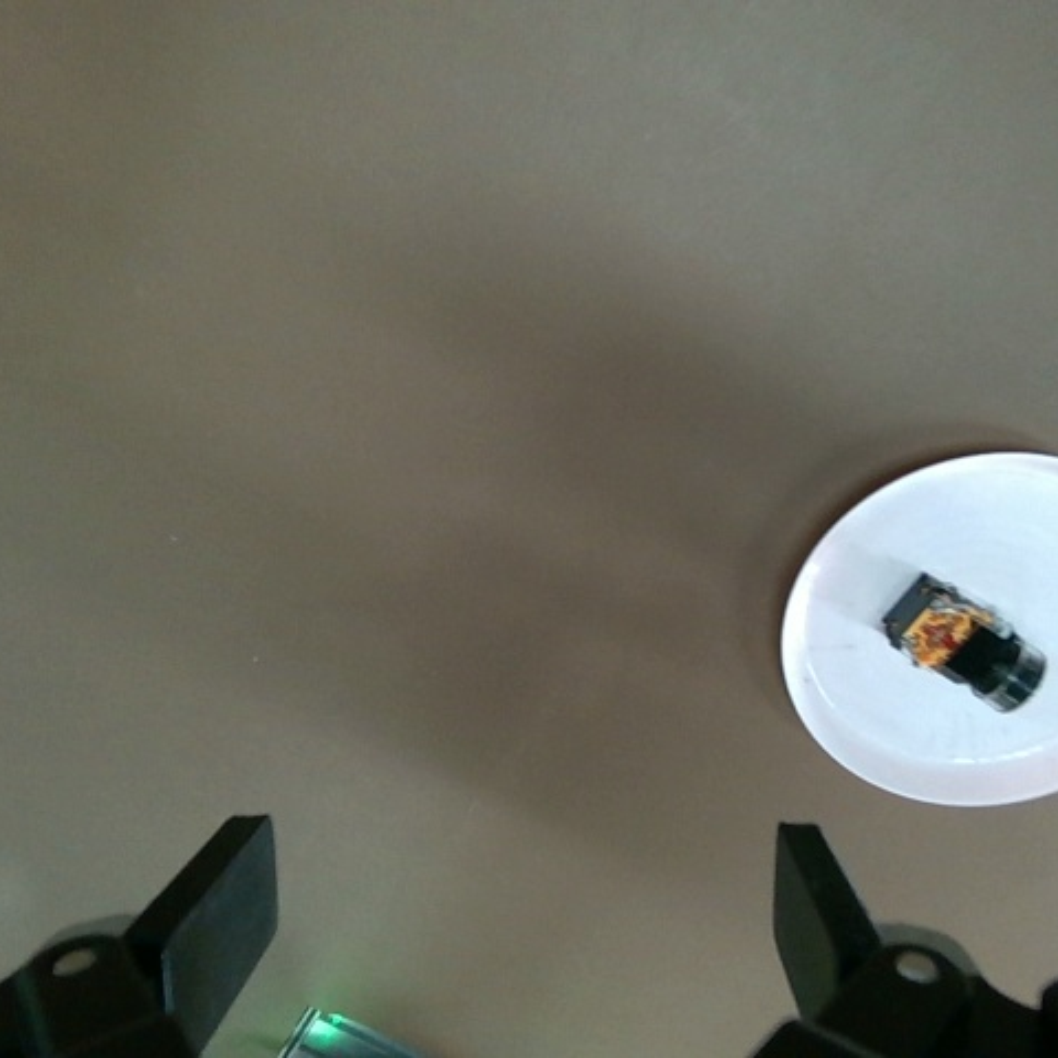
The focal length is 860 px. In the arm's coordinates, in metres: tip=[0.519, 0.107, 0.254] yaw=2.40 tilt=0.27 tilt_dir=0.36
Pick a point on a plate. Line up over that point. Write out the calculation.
Plate: at (1041, 538)
Going straight down, the gripper lands at: (626, 470)
Gap right in the picture ≈ 0.189 m
Gap up in the picture ≈ -0.026 m
Picture right, in the arm's axes = (cos(yaw), sin(yaw)) = (cos(2.40), sin(2.40)) = (-0.737, 0.675)
Picture up, in the arm's axes = (-sin(yaw), cos(yaw)) = (-0.675, -0.737)
Move = gap right · picture right + gap up · picture up = 0.189 · (-0.737, 0.675) + (-0.026) · (-0.675, -0.737) = (-0.122, 0.147) m
New position = tip + move = (0.519, 0.107) + (-0.122, 0.147) = (0.397, 0.254) m
Distance to move = √((-0.122)² + 0.147²) = 0.191 m
Already lined up (within 0.02 m)? 0.191 ≥ 0.02, so no
